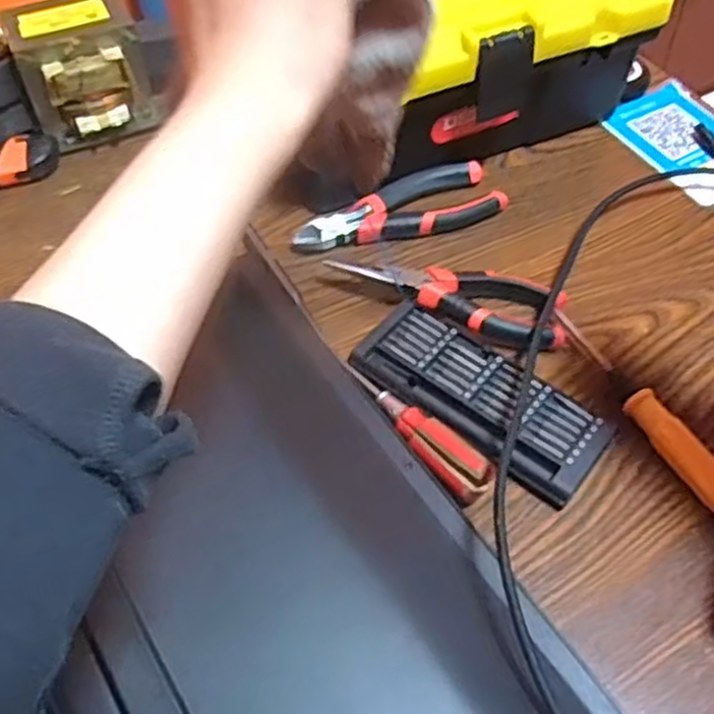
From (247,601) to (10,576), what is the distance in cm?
20.3

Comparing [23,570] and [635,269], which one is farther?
[635,269]

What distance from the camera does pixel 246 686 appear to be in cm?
34.0

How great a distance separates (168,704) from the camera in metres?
0.329

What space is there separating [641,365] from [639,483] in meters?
0.085

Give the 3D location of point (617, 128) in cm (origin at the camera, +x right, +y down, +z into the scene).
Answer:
(21.4, -18.7, 62.5)

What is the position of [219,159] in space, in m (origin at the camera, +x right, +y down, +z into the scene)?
(-0.042, -0.060, 0.232)

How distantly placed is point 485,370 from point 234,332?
0.154 m

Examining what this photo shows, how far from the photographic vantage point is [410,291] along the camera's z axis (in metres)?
0.494

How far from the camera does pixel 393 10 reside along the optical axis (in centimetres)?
29.5

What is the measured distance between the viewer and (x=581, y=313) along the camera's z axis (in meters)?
0.516

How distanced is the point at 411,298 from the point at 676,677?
0.260 meters

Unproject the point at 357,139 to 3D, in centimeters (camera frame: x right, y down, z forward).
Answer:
(0.0, -10.0, 35.2)

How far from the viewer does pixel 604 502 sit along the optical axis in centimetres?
43.1

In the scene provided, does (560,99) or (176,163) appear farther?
(560,99)

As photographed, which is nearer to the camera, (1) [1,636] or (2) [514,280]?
(1) [1,636]

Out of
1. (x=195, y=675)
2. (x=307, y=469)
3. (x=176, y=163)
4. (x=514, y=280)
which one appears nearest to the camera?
(x=176, y=163)

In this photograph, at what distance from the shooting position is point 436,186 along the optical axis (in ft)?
1.864

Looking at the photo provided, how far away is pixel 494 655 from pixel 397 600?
0.052m

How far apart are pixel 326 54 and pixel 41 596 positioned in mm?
182

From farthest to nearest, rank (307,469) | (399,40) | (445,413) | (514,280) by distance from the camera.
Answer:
1. (514,280)
2. (445,413)
3. (307,469)
4. (399,40)

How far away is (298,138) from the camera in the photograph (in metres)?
0.246

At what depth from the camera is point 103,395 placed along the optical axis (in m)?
0.179
